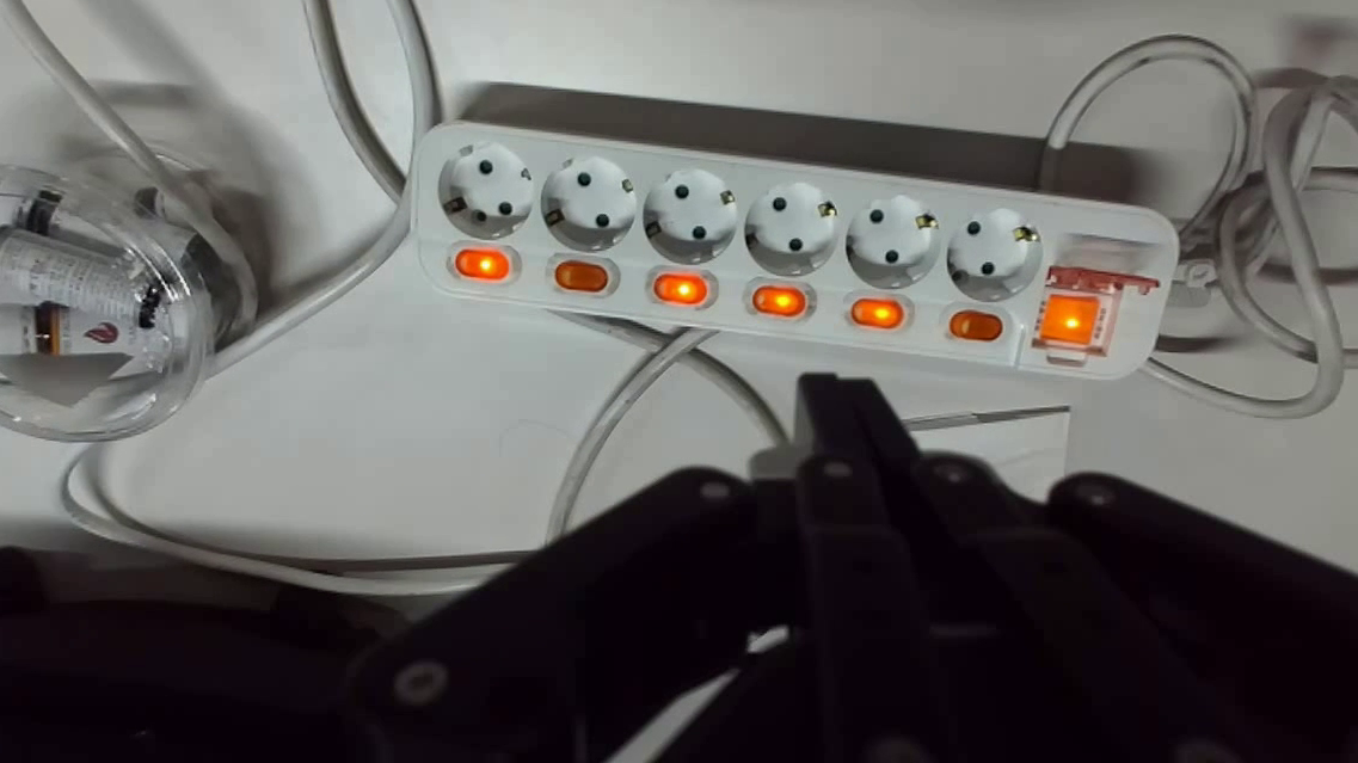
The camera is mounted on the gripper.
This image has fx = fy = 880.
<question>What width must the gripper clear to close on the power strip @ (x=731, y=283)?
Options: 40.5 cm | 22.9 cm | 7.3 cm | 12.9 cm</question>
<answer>7.3 cm</answer>
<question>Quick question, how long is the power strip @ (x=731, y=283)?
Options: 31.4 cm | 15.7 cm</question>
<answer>31.4 cm</answer>
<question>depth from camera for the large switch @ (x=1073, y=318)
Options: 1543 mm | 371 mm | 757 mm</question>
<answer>371 mm</answer>
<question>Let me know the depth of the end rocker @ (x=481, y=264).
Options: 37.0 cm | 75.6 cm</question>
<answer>37.0 cm</answer>
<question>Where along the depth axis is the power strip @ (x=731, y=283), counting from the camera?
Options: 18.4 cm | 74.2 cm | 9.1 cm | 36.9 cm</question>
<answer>36.9 cm</answer>
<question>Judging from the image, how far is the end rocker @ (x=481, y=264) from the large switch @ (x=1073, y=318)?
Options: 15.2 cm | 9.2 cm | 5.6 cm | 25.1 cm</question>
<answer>25.1 cm</answer>
